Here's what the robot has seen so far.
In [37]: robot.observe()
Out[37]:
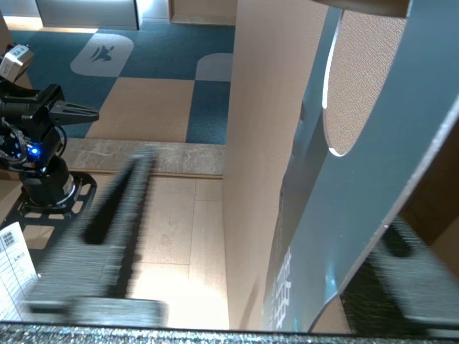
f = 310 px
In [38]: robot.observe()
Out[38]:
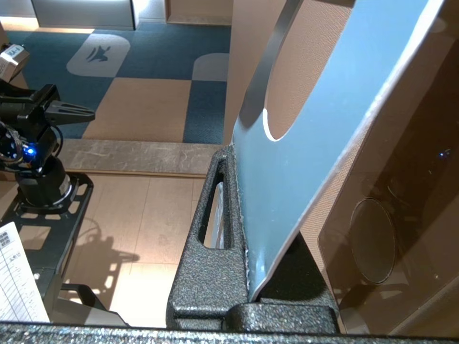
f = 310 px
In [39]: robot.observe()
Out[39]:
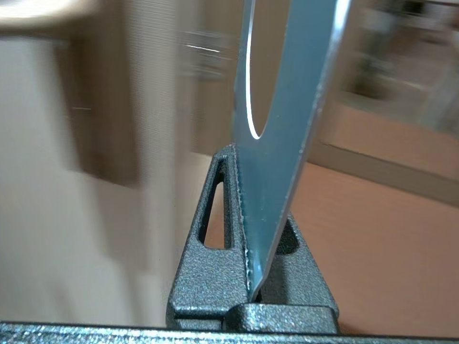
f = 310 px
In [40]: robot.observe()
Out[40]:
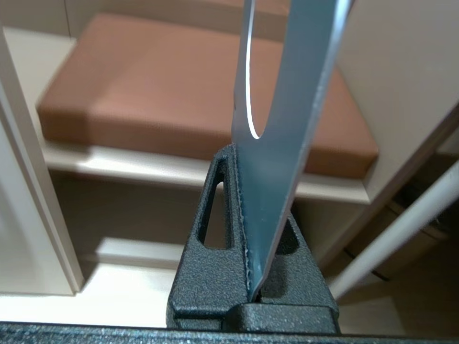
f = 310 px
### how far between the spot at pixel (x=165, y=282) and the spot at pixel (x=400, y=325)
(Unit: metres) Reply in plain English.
They're about 0.70m apart.

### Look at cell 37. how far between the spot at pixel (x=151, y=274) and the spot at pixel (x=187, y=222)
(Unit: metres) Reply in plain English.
Roughly 0.25m.

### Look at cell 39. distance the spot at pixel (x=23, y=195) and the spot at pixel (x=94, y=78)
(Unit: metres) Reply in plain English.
The distance is about 0.23m.

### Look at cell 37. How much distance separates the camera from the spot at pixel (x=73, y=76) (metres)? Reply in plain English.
That's 2.00m.

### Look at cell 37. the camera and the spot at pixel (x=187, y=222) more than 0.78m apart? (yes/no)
yes

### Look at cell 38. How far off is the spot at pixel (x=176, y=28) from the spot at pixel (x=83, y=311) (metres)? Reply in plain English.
The distance is about 2.46m.

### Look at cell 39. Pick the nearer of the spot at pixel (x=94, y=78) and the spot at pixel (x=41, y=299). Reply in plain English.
the spot at pixel (x=94, y=78)

